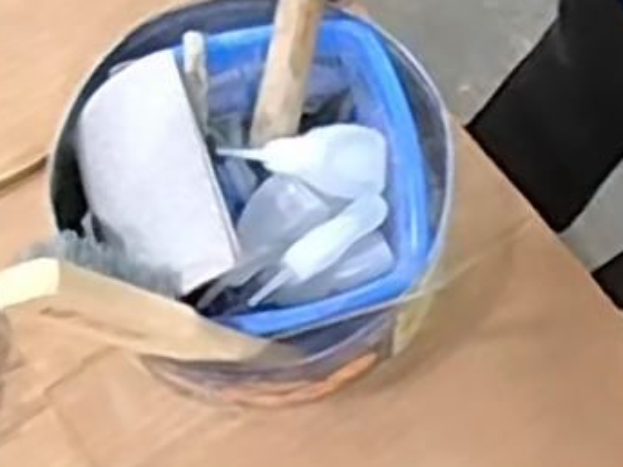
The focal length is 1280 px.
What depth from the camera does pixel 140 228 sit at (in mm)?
566

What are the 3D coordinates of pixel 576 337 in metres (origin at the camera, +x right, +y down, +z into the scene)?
(0.134, 0.053, 0.645)

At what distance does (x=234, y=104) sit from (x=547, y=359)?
0.205 m

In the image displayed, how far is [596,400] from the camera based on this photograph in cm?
63.7

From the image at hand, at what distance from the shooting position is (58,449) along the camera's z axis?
63.7 cm

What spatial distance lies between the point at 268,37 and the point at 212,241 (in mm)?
125

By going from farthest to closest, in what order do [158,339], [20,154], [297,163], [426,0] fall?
1. [426,0]
2. [20,154]
3. [297,163]
4. [158,339]

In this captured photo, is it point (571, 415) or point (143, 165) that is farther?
point (571, 415)

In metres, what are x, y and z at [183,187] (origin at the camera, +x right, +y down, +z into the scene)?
(-0.056, -0.020, 0.558)

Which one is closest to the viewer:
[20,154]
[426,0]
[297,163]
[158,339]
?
[158,339]

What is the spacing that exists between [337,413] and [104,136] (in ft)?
0.580

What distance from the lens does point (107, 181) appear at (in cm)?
58.5

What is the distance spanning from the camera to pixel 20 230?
67.6cm

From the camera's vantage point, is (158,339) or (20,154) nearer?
(158,339)

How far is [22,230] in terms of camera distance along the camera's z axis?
0.676m

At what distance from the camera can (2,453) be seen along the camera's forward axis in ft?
2.091

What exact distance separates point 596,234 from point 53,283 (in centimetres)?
101.1

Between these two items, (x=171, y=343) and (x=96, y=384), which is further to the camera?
(x=96, y=384)

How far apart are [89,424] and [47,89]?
183 millimetres

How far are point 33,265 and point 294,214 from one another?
16.8 cm

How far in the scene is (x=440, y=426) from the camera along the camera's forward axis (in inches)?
25.03

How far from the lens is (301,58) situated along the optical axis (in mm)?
603

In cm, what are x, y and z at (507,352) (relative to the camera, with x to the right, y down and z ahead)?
(9.9, 6.0, 64.3)
